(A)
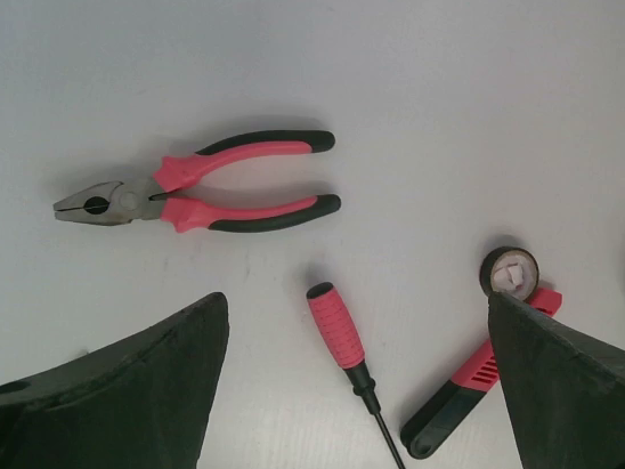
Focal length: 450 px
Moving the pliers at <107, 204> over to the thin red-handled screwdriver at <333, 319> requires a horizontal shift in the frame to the right.
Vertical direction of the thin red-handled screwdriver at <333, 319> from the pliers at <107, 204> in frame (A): down
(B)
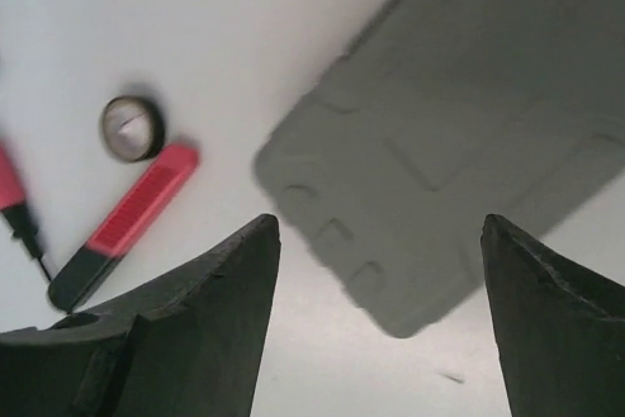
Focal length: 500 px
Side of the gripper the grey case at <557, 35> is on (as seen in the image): right
